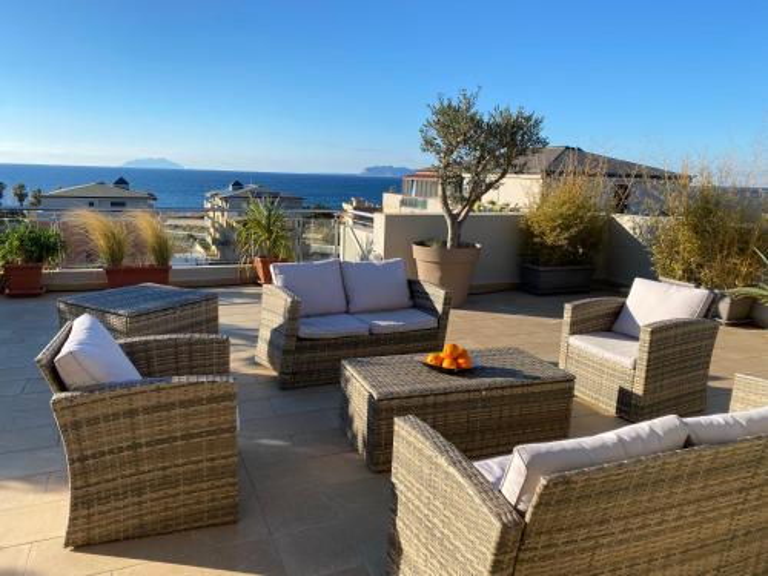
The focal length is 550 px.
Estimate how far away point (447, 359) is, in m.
2.820
